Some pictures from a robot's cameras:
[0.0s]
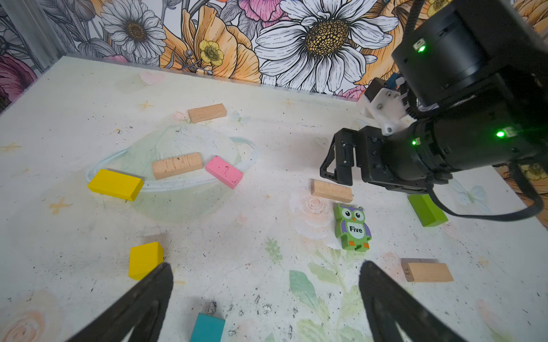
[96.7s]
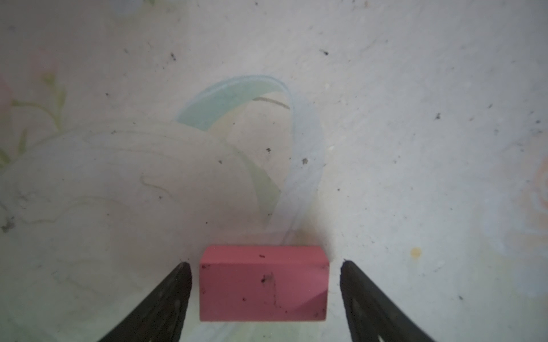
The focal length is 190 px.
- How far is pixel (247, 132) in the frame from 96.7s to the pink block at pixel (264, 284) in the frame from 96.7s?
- 6.9 centimeters
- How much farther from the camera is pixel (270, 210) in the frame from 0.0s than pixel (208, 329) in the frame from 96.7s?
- 21.7 centimeters
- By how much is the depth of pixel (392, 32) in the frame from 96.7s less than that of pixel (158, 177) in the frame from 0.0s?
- 21.8 centimeters
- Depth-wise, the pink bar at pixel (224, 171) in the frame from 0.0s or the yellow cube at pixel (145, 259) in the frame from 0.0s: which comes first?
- The yellow cube
